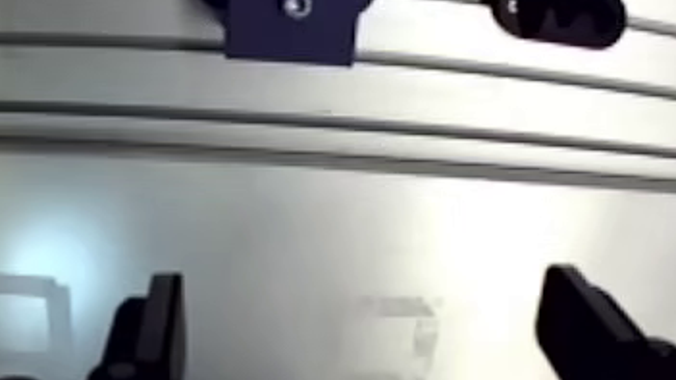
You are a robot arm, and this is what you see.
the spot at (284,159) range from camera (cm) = 51.6
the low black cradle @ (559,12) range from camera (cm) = 46.7
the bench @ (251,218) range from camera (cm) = 52.9
